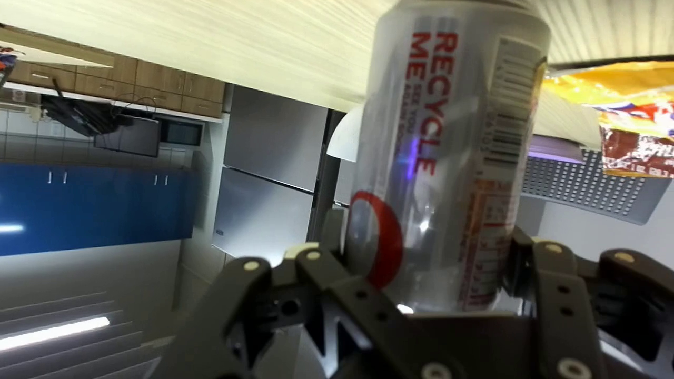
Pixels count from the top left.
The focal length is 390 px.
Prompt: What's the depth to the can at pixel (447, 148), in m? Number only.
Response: 0.113

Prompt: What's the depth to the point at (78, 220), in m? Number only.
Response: 4.216

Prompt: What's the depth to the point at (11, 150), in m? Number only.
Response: 3.978

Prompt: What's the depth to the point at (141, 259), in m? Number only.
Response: 4.761

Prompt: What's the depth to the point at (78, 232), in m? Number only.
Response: 4.233

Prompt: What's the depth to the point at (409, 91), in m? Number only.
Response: 0.114

